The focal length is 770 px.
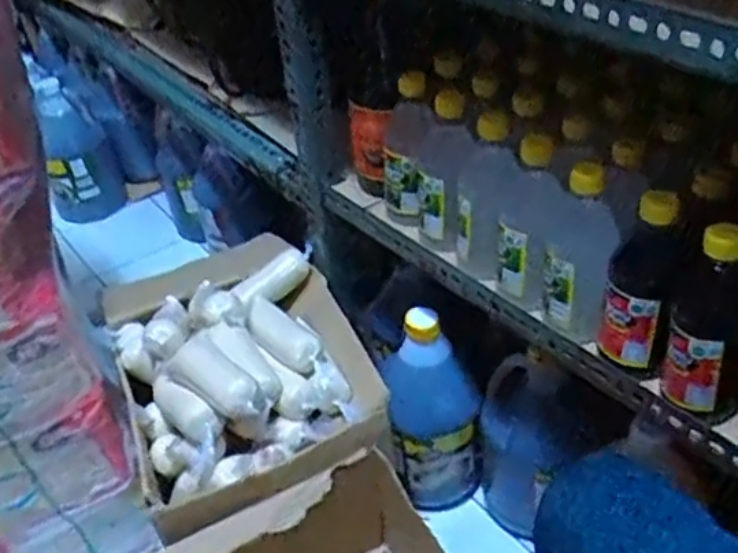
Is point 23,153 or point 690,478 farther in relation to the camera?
point 23,153

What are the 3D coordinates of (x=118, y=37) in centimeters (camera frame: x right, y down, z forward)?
(-49.5, -47.3, 155.3)

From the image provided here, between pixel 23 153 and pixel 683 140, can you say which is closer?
pixel 683 140

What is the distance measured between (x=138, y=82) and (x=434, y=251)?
93.5 centimetres

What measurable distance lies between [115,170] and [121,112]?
4.87 inches

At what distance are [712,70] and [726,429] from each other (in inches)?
11.86

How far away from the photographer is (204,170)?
1403 millimetres

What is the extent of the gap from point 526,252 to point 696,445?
0.221m

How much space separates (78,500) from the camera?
914 mm

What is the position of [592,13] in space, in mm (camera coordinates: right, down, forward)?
(149, -176, 508)

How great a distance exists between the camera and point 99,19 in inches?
63.51

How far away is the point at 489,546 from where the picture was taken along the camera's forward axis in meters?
1.107

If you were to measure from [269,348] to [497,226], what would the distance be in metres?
0.331

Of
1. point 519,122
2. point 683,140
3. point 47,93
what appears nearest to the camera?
point 683,140

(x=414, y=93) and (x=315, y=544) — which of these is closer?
(x=414, y=93)

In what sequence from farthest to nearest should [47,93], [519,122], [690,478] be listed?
[47,93], [519,122], [690,478]

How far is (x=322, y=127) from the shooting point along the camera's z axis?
0.944 metres

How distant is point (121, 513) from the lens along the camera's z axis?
37.18 inches

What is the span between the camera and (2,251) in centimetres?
76.0

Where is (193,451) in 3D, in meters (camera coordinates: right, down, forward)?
(-0.189, 0.189, 0.844)

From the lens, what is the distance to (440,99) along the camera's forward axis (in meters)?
0.787

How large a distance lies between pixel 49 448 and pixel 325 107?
49.8 centimetres

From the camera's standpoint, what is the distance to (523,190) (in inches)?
27.64
